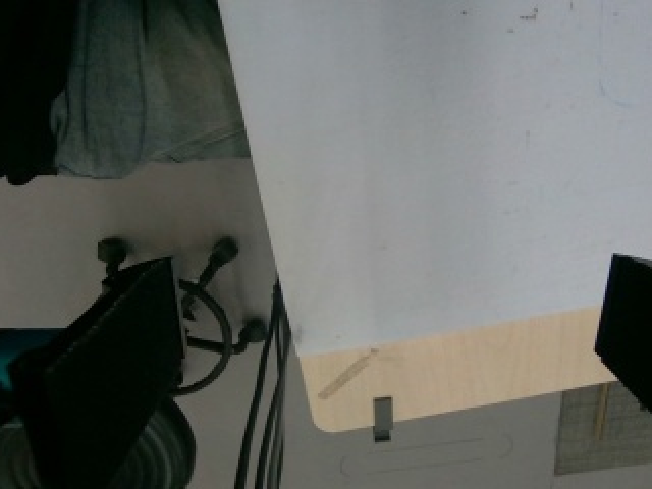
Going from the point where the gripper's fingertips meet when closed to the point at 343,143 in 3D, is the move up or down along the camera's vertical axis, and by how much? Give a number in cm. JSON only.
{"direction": "up", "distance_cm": 9.2}

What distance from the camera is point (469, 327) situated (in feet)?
1.471

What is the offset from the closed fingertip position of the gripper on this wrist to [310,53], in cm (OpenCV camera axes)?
(-2.5, -15.7, 23.8)

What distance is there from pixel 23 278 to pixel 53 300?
0.297ft

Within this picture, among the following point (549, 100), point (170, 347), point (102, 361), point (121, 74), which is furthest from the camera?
point (121, 74)

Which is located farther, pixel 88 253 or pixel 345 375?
pixel 88 253

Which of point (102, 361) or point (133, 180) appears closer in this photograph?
point (102, 361)

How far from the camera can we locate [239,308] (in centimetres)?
121.2

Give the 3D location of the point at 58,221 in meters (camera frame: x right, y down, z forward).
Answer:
(-0.658, -0.058, 1.108)

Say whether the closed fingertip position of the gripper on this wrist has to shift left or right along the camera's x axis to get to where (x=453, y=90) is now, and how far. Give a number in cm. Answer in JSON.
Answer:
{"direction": "right", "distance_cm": 9.3}

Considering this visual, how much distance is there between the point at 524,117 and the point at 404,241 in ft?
0.491

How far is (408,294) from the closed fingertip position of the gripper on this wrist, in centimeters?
32.9

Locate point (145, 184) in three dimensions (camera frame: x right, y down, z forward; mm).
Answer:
(-437, -146, 1089)

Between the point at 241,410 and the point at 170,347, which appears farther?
the point at 241,410

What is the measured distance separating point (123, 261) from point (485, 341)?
0.900 metres

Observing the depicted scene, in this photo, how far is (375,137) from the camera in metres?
0.375

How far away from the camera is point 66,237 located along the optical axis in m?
1.121

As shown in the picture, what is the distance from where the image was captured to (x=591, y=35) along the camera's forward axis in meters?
0.355

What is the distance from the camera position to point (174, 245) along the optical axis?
44.92 inches

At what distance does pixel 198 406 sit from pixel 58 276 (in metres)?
0.552

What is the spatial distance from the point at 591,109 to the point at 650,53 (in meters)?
0.063

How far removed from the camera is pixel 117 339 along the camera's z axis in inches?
2.94

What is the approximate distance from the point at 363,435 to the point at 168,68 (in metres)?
1.310

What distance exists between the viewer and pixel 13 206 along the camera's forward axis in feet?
3.583

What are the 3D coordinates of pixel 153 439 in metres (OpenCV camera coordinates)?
(-0.275, 0.312, 0.717)

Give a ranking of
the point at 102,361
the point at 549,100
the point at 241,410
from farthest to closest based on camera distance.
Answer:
the point at 241,410 > the point at 549,100 > the point at 102,361

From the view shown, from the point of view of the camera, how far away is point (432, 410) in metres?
0.511
